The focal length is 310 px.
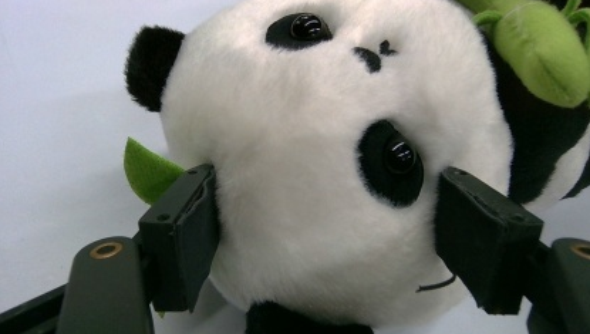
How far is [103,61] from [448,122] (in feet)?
0.651

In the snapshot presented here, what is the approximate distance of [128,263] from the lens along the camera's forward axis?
5.8 cm

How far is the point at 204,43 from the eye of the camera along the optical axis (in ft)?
0.295

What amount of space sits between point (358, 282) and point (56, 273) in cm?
12.0

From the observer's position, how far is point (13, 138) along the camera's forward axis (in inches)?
5.77

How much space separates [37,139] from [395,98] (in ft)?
0.549

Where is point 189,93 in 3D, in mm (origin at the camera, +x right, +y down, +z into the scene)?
(-30, -21, 88)

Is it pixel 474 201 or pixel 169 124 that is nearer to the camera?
pixel 474 201

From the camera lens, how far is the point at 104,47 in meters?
0.195

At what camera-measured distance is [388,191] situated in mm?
80

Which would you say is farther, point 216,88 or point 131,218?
point 131,218

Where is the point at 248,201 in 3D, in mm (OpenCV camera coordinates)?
(-13, 9, 83)

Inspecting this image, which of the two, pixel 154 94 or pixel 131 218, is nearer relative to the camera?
pixel 154 94

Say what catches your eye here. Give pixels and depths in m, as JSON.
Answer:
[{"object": "plush panda", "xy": [329, 174], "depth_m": 0.077}]

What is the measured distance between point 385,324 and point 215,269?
5.4 cm

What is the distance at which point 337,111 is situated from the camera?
77 mm

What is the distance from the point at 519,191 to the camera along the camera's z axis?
0.344 ft

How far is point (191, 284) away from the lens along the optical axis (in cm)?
7.0
